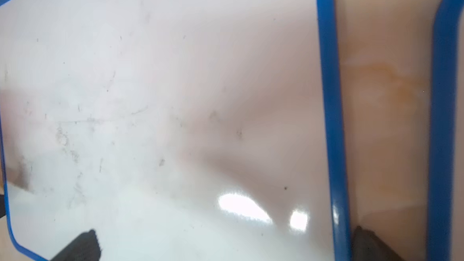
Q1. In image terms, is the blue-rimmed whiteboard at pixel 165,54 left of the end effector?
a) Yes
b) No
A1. a

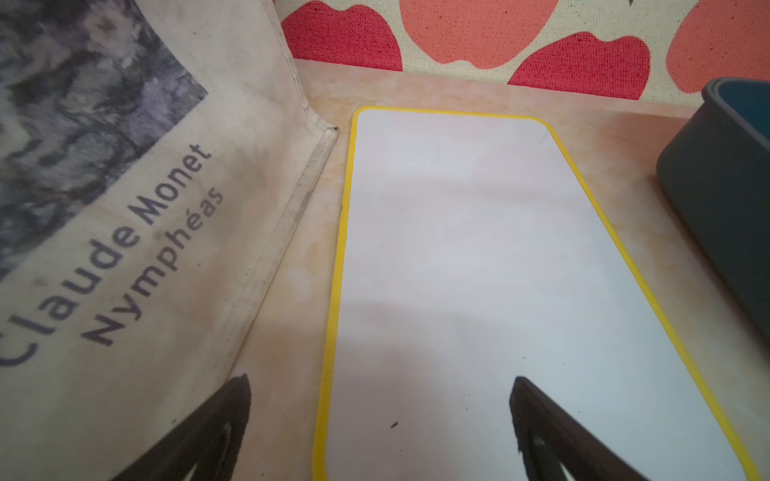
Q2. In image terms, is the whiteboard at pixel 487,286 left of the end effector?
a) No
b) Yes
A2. a

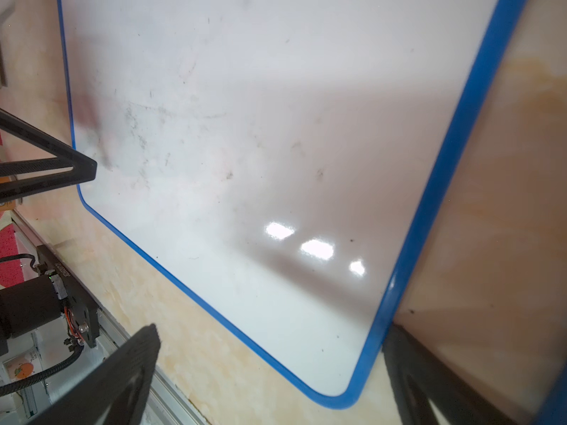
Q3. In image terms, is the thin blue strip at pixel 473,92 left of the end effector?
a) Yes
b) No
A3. b

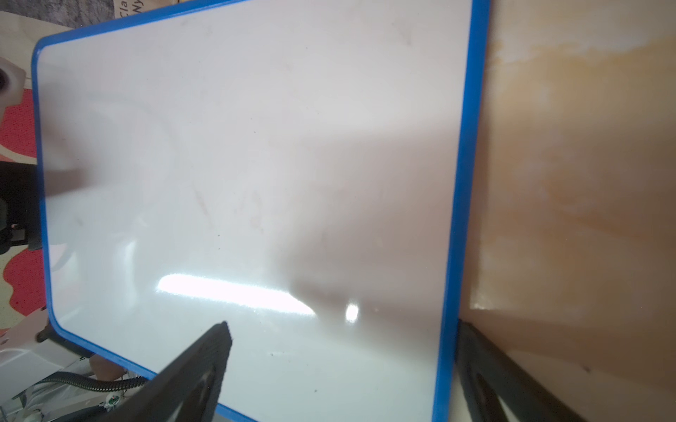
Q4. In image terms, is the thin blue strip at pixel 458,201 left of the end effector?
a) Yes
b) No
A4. b

